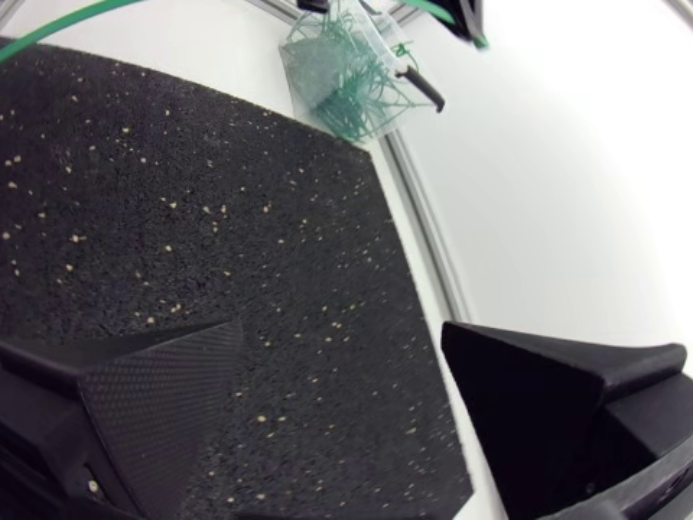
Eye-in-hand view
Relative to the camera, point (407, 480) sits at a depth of 0.315 m.
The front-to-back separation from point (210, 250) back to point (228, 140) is 0.059 m.
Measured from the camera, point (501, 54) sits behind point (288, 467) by 0.278 m.
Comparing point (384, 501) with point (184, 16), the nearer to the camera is point (384, 501).
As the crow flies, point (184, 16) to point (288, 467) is 0.564 m.
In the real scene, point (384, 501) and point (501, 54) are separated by 0.752 m, point to point.
